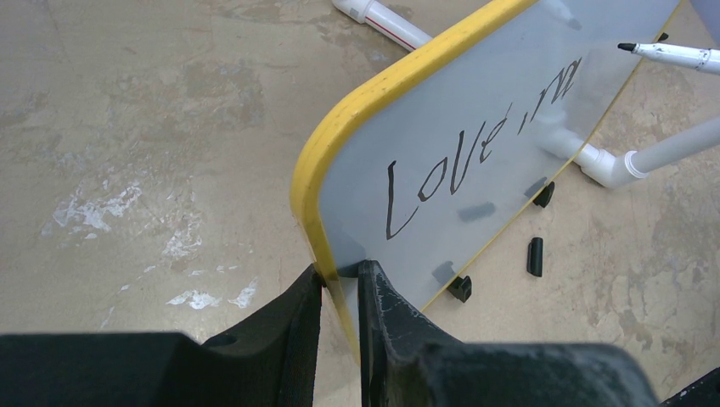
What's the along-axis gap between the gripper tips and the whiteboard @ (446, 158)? 2.3 cm ahead.
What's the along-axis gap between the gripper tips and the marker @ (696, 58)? 7.9 cm ahead.
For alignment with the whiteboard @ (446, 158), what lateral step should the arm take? Approximately 3.8 cm right.
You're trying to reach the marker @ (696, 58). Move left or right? That's right.
